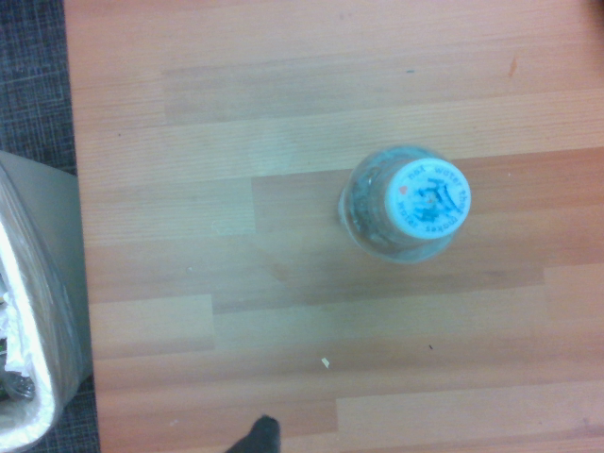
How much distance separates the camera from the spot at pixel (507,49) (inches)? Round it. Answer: About 17 in.
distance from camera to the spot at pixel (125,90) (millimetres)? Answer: About 441 mm.
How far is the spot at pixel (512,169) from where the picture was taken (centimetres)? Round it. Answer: About 44 cm.
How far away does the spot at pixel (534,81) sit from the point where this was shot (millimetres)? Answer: About 436 mm.
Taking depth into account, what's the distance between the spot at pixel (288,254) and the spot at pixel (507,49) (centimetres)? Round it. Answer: About 23 cm.
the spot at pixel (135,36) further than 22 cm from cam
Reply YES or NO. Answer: YES.
